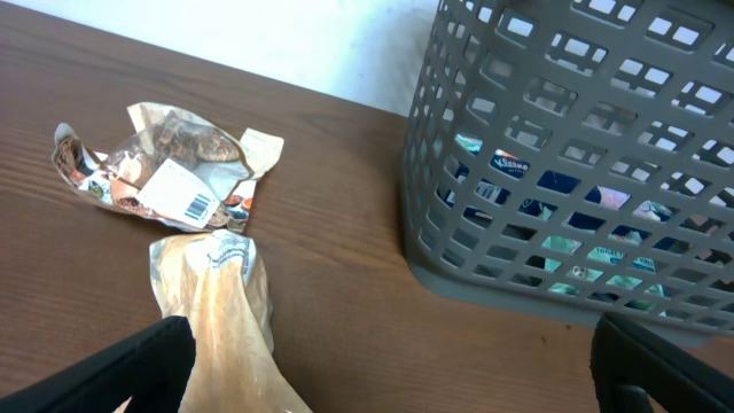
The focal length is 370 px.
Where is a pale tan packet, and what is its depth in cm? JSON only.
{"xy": [204, 264], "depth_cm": 22.0}
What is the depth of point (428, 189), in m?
0.28
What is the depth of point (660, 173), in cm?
21.3
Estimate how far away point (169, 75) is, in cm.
49.0
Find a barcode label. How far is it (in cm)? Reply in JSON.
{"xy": [174, 194], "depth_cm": 27.1}
